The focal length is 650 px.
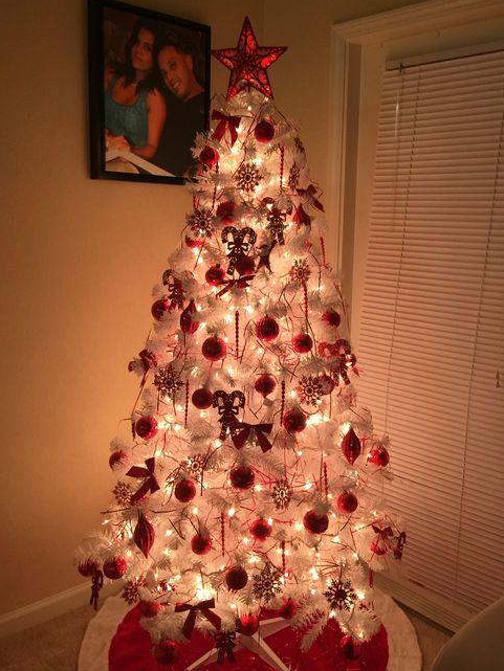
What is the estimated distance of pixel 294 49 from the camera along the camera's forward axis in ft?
9.12

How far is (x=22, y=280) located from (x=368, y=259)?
136cm

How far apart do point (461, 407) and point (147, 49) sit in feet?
5.90

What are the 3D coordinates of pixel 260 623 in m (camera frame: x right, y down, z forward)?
(0.03, 1.03, 2.30)

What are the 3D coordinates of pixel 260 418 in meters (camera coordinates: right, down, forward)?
(0.03, 0.27, 2.10)

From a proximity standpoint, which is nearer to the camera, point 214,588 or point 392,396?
point 214,588

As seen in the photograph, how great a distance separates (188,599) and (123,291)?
1.19m

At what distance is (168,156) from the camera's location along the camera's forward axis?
2.60 m

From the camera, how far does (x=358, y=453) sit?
2.04 m

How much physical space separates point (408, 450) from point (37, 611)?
1594mm

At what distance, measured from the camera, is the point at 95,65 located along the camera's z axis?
2.34 meters

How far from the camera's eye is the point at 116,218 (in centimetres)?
254

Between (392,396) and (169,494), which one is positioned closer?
(169,494)

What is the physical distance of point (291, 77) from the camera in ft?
9.24

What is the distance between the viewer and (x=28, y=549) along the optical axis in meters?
2.50

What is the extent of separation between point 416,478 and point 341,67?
169 centimetres

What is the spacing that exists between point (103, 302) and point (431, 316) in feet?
4.19

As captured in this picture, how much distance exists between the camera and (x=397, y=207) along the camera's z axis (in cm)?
256

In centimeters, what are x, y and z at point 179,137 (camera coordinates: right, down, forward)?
(-29, -80, 261)

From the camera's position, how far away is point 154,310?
211 centimetres

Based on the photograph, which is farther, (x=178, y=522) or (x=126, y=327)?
(x=126, y=327)
